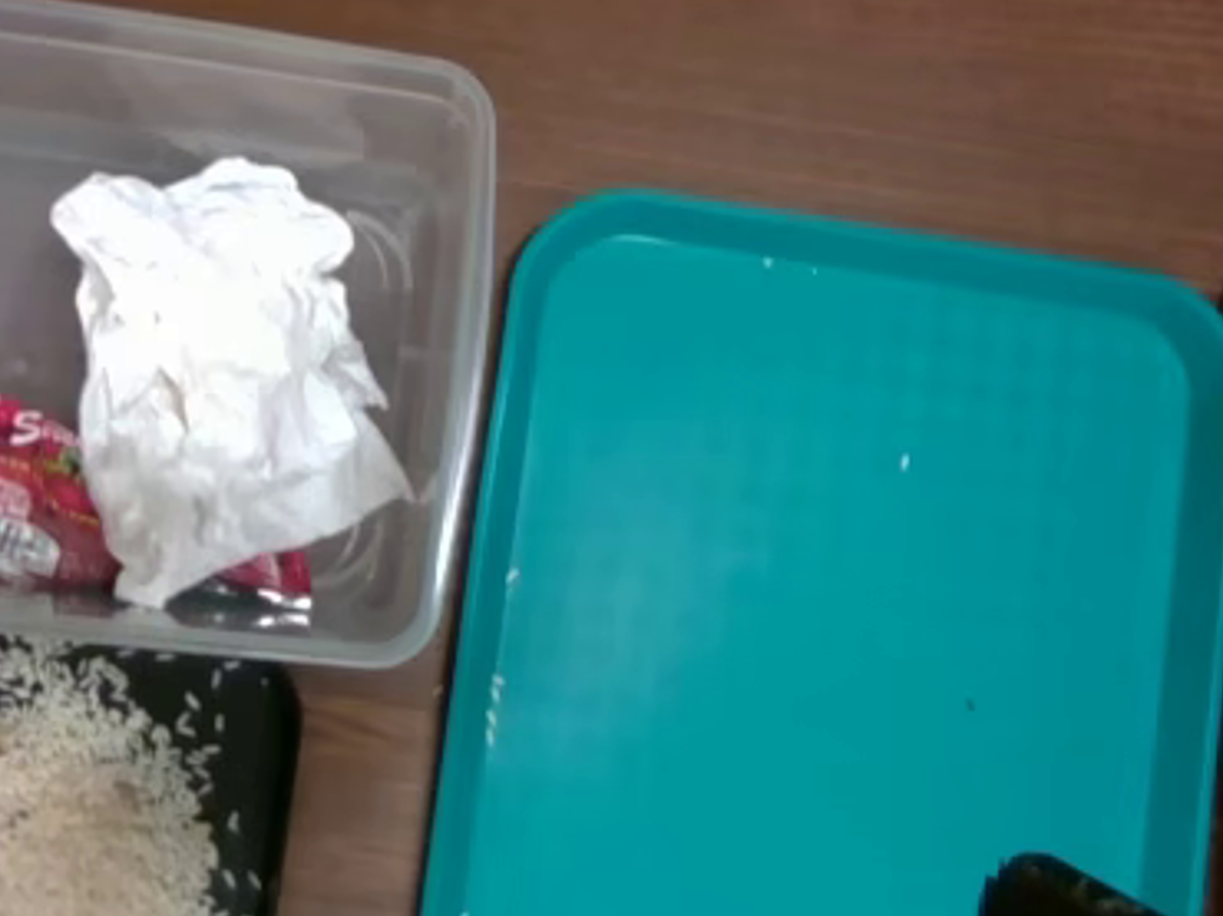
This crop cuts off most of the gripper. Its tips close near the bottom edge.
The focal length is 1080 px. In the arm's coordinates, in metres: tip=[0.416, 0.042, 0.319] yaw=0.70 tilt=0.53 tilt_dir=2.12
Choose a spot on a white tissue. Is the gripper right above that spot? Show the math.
White tissue: pixel (239, 464)
Where the gripper would land: (396, 659)
Error right in the picture ≈ -0.056 m
Error up in the picture ≈ 0.070 m
Picture right, in the arm's axes = (cos(yaw), sin(yaw)) = (cos(0.70), sin(0.70)) = (0.765, 0.644)
Picture up, in the arm's axes = (-sin(yaw), cos(yaw)) = (-0.644, 0.765)
Move = error right × picture right + error up × picture up = -0.056 × (0.765, 0.644) + 0.070 × (-0.644, 0.765) = (-0.088, 0.017) m
Goal = tip + move = (0.416, 0.042) + (-0.088, 0.017) = (0.328, 0.059) m
Distance to move = √((-0.088)² + 0.017²) = 0.090 m
Lined up (within 0.02 m)? 0.090 ≥ 0.02, so no
